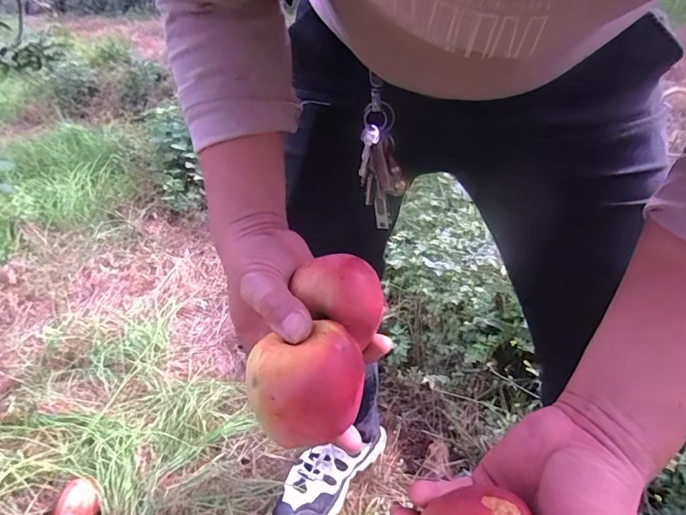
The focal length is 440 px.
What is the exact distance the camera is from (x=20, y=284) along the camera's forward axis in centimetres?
141.0

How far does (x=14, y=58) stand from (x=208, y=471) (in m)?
1.971

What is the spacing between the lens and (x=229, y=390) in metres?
1.044

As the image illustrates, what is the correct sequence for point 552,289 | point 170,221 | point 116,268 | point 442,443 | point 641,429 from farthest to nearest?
point 170,221 → point 116,268 → point 442,443 → point 552,289 → point 641,429

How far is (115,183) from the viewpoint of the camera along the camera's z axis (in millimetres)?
1898

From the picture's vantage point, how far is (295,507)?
780 millimetres

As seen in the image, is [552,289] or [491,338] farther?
[491,338]

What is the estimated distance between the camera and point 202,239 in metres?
1.672

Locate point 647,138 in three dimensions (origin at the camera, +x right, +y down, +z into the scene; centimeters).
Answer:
(30.0, -11.8, 43.4)

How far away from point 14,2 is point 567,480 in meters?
2.541

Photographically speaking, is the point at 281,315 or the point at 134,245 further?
the point at 134,245

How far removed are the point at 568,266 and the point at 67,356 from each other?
3.940 ft

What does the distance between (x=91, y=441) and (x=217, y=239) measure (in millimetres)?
794

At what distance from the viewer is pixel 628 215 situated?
1.500 feet

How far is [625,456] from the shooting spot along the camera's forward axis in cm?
25.6

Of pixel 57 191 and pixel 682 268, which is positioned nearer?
pixel 682 268

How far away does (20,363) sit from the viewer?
1174 mm

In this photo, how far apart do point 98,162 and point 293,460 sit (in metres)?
1.753

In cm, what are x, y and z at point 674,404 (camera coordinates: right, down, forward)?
(19.7, 8.7, 26.1)

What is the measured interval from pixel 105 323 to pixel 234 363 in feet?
1.418

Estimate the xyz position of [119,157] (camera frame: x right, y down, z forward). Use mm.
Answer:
(-1028, -461, 2022)

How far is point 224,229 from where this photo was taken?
1.159 ft

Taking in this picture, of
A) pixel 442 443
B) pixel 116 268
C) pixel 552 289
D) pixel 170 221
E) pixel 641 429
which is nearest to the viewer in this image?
pixel 641 429
